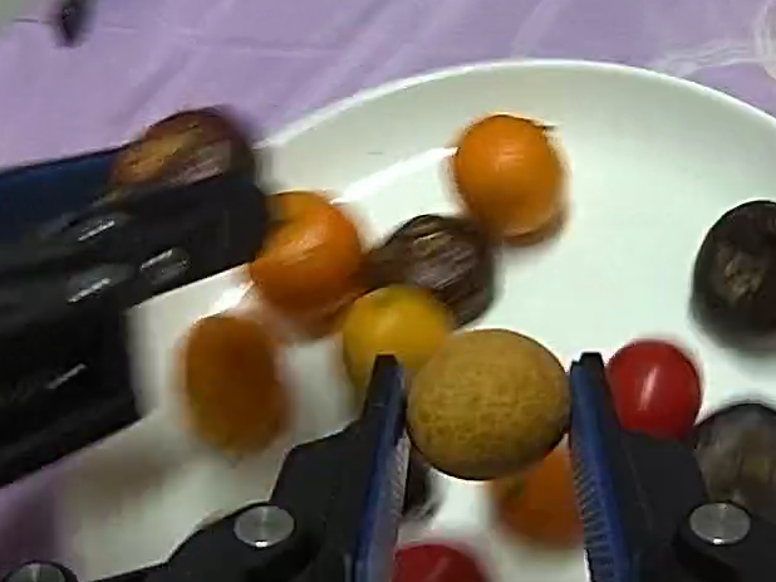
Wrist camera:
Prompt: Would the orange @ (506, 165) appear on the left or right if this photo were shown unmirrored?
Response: Right.

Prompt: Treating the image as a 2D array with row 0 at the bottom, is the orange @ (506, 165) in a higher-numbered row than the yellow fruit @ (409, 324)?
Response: Yes.

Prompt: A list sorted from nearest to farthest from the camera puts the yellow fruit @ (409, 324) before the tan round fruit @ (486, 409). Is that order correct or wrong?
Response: Wrong.

